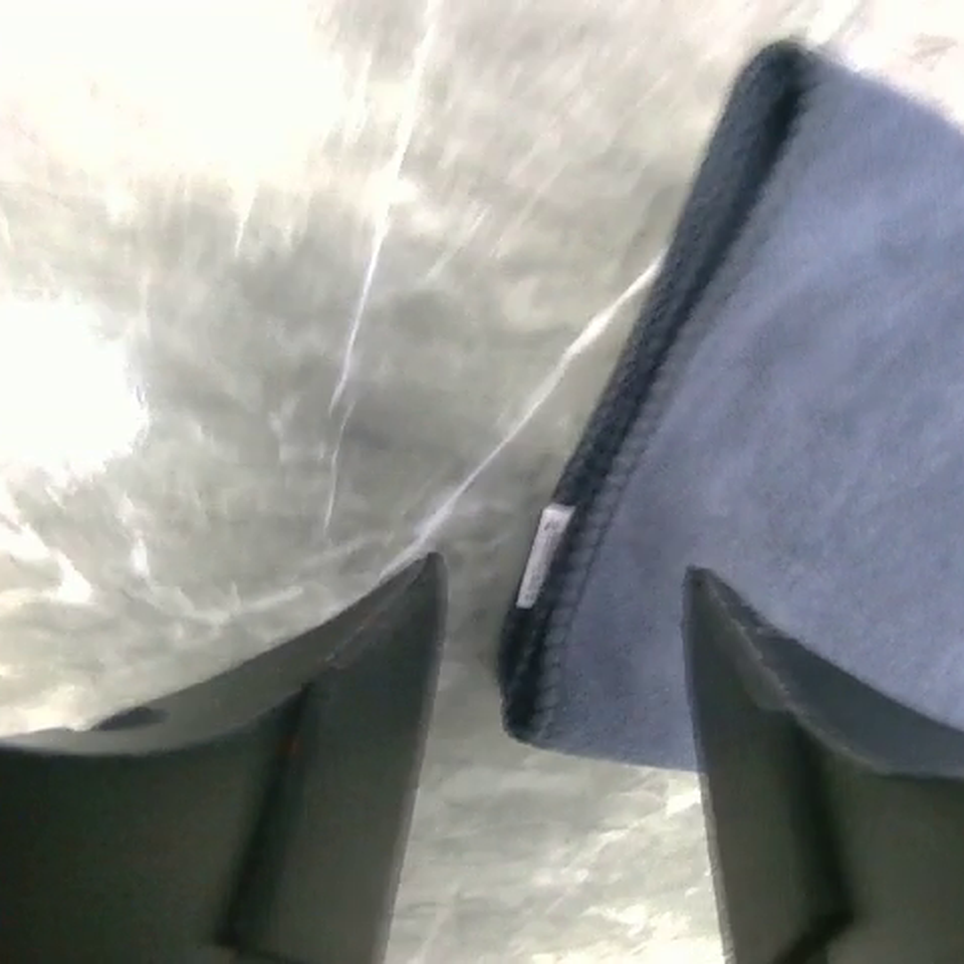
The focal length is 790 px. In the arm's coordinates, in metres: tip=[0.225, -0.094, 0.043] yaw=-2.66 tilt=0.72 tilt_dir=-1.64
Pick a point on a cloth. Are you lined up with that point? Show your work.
Cloth: at (902, 406)
Spot straight below the gripper: (511, 530)
Offset right in the image ≈ 0.106 m
Offset up in the image ≈ 0.022 m
Image right, in the arm's axes = (cos(yaw), sin(yaw)) = (cos(-2.66), sin(-2.66)) = (-0.886, -0.463)
Image up, in the arm's axes = (-sin(yaw), cos(yaw)) = (0.463, -0.886)
Move = offset right × image right + offset up × image up = 0.106 × (-0.886, -0.463) + 0.022 × (0.463, -0.886) = (-0.084, -0.069) m
Target = tip + move = (0.225, -0.094) + (-0.084, -0.069) = (0.141, -0.163) m
Distance to move = √((-0.084)² + (-0.069)²) = 0.109 m
Lined up (within 0.02 m)? 0.109 ≥ 0.02, so no
